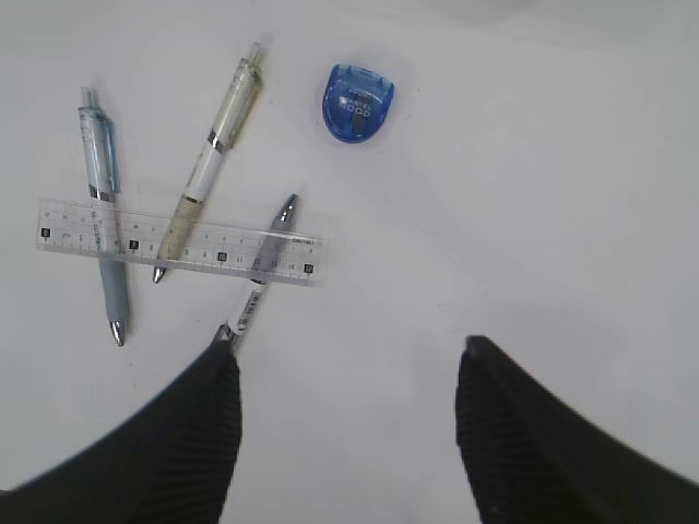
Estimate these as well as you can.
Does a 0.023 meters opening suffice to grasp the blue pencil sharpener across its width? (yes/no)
No.
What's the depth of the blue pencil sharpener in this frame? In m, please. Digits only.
0.290
